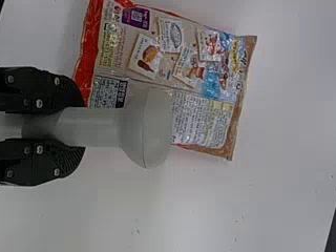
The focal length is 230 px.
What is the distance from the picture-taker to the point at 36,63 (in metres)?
0.240

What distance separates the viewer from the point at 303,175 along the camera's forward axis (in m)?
0.413

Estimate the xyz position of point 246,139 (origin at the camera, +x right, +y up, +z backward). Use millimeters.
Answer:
(120, -22, -358)

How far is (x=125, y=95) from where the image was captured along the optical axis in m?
0.239

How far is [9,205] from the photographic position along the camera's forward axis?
0.789 feet

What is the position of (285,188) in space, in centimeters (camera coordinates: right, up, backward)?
(20.0, -10.7, -39.8)

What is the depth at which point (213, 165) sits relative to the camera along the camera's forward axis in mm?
339

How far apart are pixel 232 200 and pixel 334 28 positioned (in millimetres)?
354

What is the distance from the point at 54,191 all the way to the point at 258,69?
33.3 centimetres

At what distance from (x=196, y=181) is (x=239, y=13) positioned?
0.252 metres

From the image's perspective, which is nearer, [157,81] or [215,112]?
[157,81]

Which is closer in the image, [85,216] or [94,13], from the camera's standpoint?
[94,13]

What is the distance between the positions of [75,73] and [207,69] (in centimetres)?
14.8

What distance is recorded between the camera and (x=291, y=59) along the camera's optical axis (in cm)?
38.3

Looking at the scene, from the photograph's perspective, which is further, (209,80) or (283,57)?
(283,57)

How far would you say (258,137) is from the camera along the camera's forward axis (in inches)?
14.48

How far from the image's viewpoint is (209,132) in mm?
287
